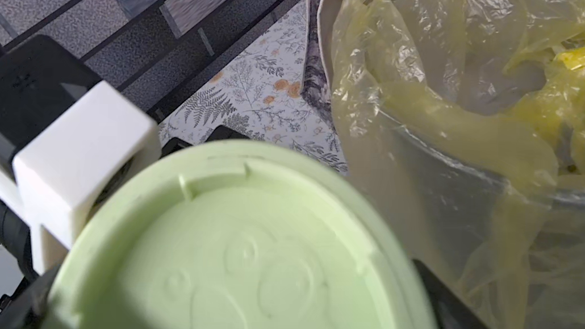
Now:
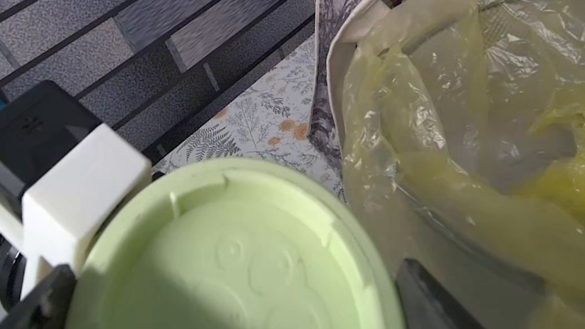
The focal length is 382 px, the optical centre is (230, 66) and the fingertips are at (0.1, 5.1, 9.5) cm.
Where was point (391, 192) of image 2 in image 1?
[373, 116]
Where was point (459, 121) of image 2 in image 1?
[438, 60]
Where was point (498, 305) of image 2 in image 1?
[463, 201]
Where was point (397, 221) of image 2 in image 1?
[378, 141]
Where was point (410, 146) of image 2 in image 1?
[392, 79]
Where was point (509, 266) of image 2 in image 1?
[473, 166]
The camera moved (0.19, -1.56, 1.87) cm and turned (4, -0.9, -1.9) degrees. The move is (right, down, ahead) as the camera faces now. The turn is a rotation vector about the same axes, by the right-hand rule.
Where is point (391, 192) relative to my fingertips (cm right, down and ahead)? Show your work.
Match in image 1: (373, 116)
Lens distortion: small, but non-square pixels can throw off triangulation
Depth by eye ≈ 19.7 cm
Right of the camera ≈ 8.3 cm
Down from the camera ≈ 6.1 cm
Offset = (right, down, depth) - fingertips = (8.3, 6.1, 19.7) - (0.1, 5.1, 9.5) = (8.2, 1.0, 10.2) cm
Would closing now pinch that exact spot? no
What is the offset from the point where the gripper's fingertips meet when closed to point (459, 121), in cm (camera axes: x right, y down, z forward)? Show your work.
Match in image 1: (438, 60)
Lens distortion: small, but non-square pixels can throw off triangulation
Depth by eye ≈ 28.5 cm
Right of the camera ≈ 17.1 cm
Down from the camera ≈ 3.9 cm
Offset = (right, down, depth) - fingertips = (17.1, 3.9, 28.5) - (0.1, 5.1, 9.5) = (17.0, -1.2, 19.0) cm
Would closing now pinch that exact spot? no
